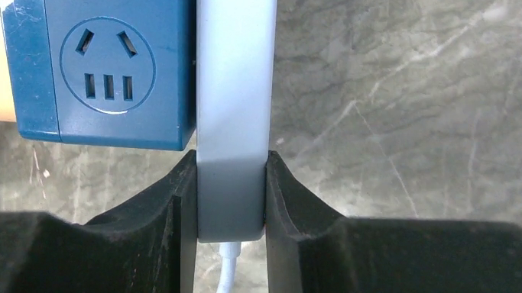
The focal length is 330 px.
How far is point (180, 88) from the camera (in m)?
0.109
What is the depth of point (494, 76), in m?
0.150
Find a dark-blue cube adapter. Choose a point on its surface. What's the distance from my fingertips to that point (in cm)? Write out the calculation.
Where the fingertips would meet: at (234, 157), depth ≈ 14.9 cm
Dark-blue cube adapter: at (98, 24), depth ≈ 10.3 cm
Forward = object depth − fingertip depth = 10.3 − 14.9 = -4.6 cm
Right of the fingertips ≈ -4.1 cm
Down from the fingertips ≈ -4.7 cm
Straight-line distance = √(forward² + right² + down²) = √((-4.6)² + (-4.1)² + (-4.7)²) = 7.7 cm
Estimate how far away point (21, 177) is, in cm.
28.2
